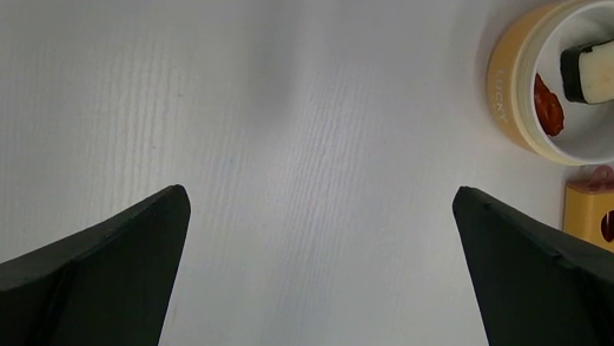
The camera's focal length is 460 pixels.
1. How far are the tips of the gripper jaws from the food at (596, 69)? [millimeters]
about 267 millimeters
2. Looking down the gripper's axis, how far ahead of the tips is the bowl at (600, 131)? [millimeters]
about 147 millimeters
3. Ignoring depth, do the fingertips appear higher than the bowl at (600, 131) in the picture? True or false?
false
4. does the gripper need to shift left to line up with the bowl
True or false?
false
